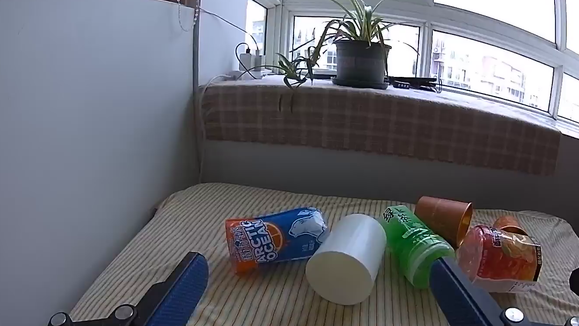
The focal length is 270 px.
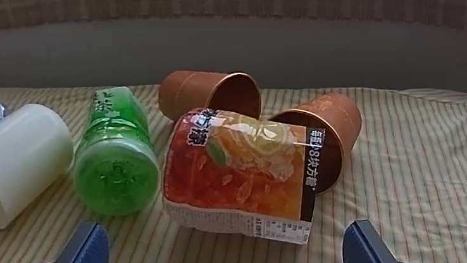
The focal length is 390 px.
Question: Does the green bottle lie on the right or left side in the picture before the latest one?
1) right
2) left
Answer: 1

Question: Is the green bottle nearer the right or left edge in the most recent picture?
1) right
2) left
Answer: 2

